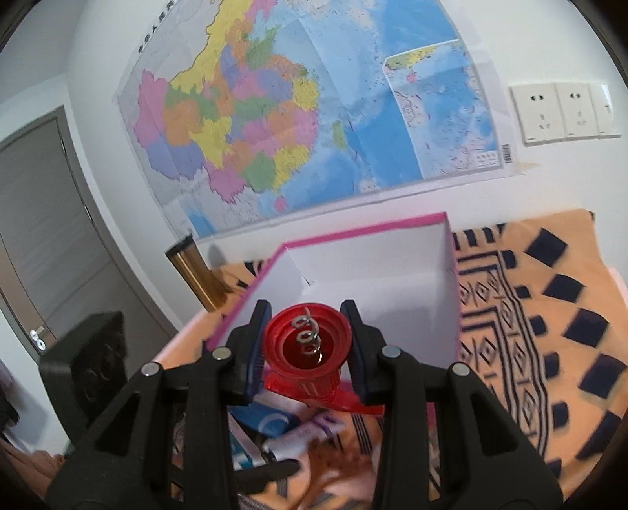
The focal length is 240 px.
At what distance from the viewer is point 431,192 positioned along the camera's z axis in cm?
32.3

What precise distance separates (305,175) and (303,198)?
47mm

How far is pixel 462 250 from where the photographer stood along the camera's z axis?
30.7 centimetres

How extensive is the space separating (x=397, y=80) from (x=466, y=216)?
22.6 cm

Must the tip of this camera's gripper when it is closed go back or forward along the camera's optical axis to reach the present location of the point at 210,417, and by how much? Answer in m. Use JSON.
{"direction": "back", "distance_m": 0.081}

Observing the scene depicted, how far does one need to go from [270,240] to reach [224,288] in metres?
0.222

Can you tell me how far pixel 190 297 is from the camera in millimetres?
1023

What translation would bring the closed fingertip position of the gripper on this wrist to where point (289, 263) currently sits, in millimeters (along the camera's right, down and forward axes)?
(-29, -7, 319)

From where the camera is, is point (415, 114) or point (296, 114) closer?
point (415, 114)

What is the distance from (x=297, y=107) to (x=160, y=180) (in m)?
0.527

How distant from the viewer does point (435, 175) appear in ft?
1.006

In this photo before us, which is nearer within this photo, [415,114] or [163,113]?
[415,114]

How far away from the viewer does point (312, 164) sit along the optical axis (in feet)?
1.285

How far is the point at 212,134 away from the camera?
450 millimetres

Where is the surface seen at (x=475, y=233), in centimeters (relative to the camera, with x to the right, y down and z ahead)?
(25.2, -2.0, 29.4)

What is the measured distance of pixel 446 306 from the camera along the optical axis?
283 mm

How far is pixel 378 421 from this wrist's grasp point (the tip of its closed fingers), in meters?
0.186

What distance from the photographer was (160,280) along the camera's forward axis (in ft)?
3.756

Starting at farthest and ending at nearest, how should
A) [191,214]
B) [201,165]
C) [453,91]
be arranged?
[191,214] → [201,165] → [453,91]

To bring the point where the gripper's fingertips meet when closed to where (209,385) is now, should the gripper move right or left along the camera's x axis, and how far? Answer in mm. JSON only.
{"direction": "left", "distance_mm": 30}

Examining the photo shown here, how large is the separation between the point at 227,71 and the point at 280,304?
447 millimetres

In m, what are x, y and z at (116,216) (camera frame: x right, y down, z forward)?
(-1.055, -0.169, 1.048)

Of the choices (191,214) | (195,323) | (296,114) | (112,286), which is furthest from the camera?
(112,286)

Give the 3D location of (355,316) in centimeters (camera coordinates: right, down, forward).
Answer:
(2.2, 3.0, 10.1)

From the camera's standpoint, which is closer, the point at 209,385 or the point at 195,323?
the point at 209,385

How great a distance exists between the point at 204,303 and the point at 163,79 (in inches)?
23.39

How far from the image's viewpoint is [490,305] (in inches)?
9.71
